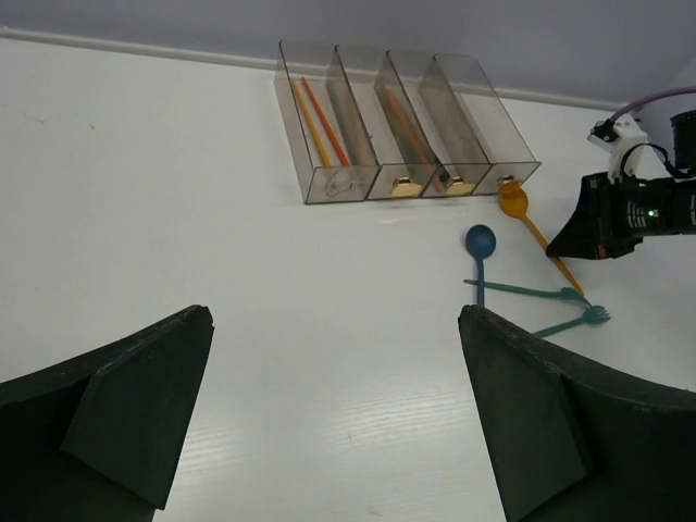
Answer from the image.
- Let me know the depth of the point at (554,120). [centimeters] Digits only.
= 72.8
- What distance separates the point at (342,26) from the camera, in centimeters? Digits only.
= 59.1
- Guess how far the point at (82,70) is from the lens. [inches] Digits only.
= 19.9
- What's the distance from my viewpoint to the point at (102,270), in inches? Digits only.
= 15.6
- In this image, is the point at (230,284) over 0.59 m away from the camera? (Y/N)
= N
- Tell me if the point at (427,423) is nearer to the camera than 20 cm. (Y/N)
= N
